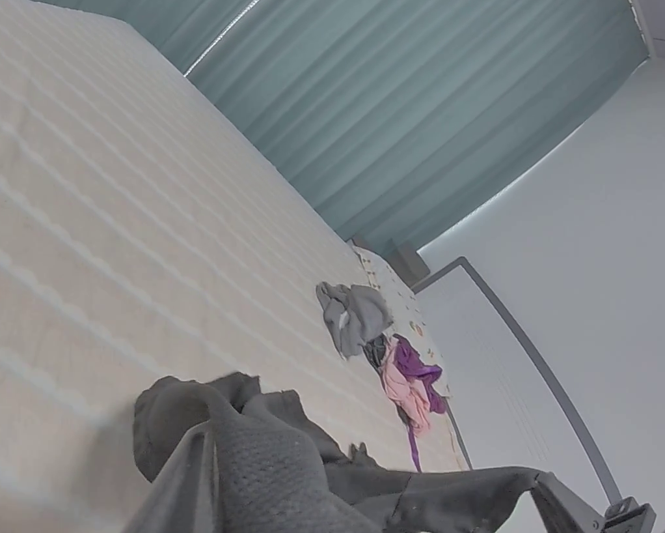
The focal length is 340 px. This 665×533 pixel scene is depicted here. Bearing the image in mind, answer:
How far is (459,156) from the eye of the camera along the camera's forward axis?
1.93 meters

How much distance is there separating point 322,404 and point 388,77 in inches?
63.76

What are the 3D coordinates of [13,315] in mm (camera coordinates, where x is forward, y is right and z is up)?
(185, -244, -42)

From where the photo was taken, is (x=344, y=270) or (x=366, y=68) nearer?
(x=344, y=270)

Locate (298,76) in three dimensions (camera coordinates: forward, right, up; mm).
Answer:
(1537, -127, 934)

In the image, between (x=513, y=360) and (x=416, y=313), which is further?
(x=416, y=313)

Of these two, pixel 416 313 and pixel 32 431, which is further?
pixel 416 313

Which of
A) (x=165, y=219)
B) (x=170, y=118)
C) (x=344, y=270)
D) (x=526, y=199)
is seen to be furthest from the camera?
(x=526, y=199)

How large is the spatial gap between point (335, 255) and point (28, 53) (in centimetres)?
116.3

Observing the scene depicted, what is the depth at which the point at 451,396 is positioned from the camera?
142.3 centimetres

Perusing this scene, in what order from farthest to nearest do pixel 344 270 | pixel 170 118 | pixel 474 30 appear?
pixel 474 30
pixel 344 270
pixel 170 118

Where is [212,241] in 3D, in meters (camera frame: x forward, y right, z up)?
(0.548, -0.202, 0.043)

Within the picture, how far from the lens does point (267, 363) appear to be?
48.3 centimetres

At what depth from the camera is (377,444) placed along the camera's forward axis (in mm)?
657

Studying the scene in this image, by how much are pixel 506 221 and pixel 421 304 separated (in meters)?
0.69

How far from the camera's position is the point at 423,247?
2.22 m

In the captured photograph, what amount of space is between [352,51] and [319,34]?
0.18 m

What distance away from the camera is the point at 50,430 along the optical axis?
0.17 m

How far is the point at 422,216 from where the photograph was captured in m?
2.10

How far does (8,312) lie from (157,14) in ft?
5.63

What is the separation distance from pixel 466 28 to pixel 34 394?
6.930ft

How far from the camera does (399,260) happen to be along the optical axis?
212.0cm

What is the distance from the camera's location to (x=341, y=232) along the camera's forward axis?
2.07 metres
